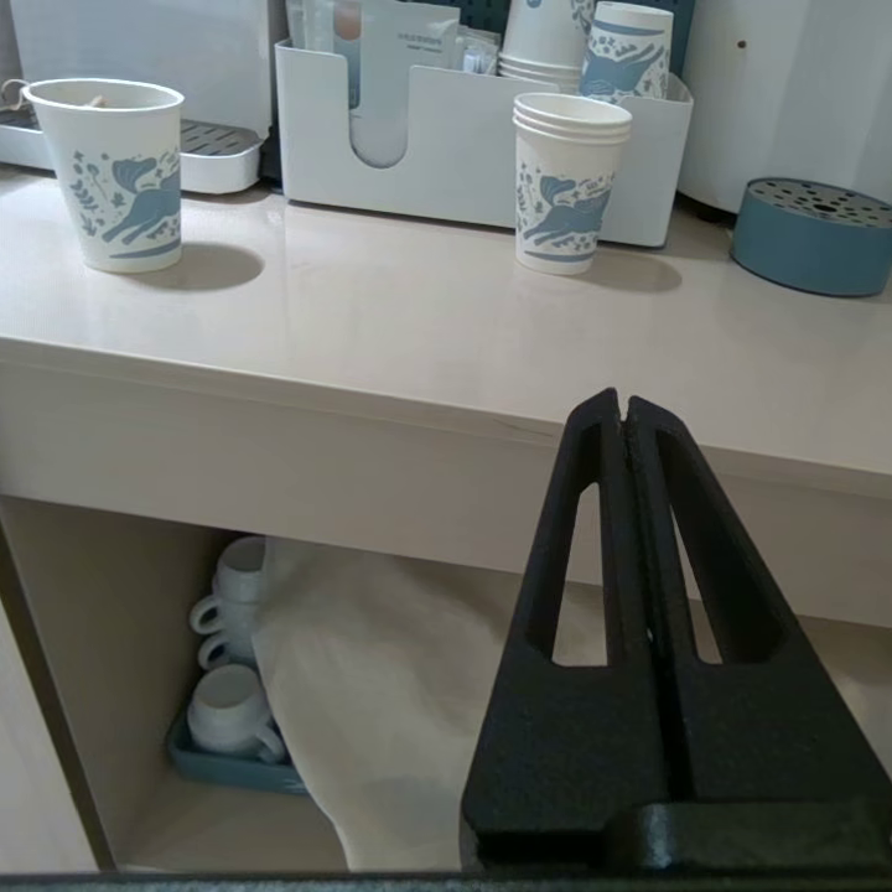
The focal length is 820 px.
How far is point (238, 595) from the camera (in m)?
0.716
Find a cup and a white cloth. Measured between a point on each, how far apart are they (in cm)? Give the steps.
Cup: at (109, 119), depth ≈ 39.9 cm
White cloth: at (379, 636), depth ≈ 67.4 cm
Offset across the image ≈ 32.4 cm
Depth offset = 67.4 − 39.9 = 27.5 cm
Distance = √(offset across the image² + depth offset²) = √(32.4² + 27.5²) = 42.5 cm
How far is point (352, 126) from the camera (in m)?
0.547
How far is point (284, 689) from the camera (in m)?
0.669
